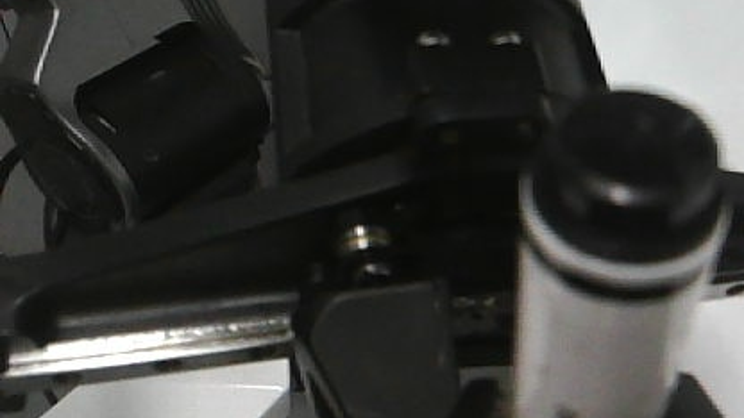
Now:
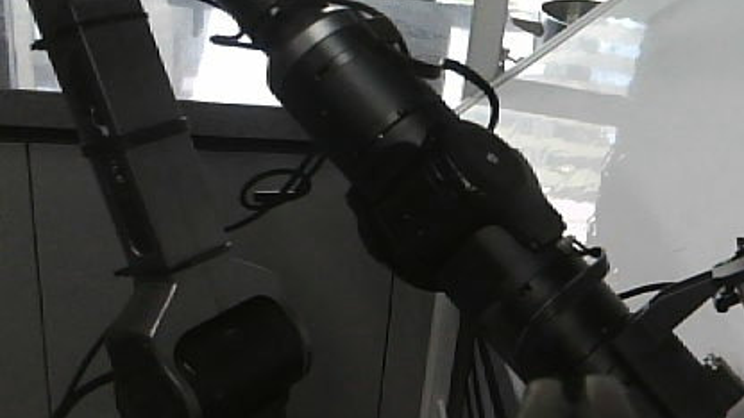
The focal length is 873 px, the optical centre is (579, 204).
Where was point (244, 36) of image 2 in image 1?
moved
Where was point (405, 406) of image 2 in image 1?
hidden
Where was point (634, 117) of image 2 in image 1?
out of view
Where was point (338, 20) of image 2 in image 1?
moved
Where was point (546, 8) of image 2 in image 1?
out of view
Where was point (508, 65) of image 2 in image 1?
out of view
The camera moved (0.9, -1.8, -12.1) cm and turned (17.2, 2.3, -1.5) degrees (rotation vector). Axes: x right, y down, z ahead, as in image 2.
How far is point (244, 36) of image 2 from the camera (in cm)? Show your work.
In image 1: it moved, so can't triangulate
Estimated depth: about 38.0 cm
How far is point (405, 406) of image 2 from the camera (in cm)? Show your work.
In image 1: hidden, so can't triangulate
Estimated depth: about 121.4 cm
